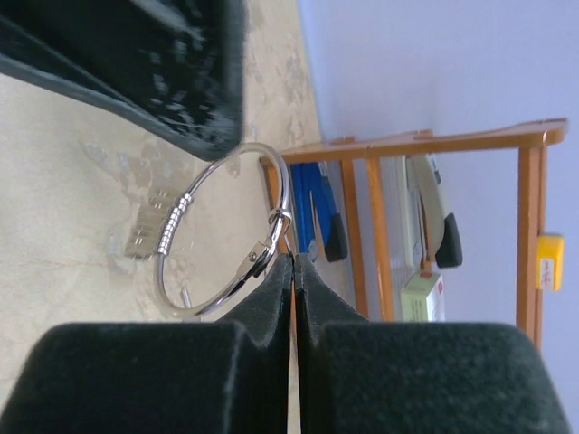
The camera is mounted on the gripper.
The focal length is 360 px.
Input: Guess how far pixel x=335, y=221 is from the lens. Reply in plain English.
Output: The z-distance from the camera to pixel x=335, y=221 is 48.1 centimeters.
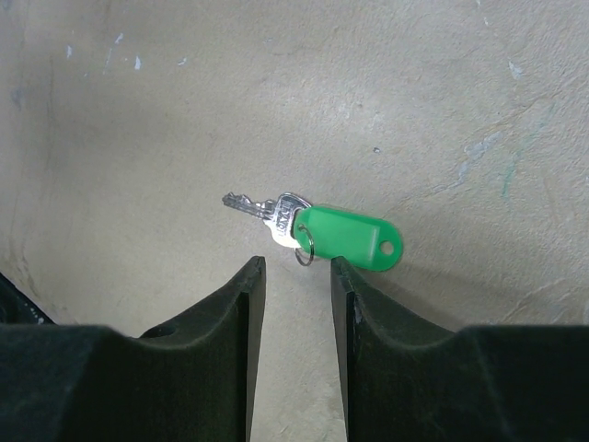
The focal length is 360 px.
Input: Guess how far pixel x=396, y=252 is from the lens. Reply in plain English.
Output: The z-distance from the camera to pixel x=396, y=252 is 14.7 centimeters.
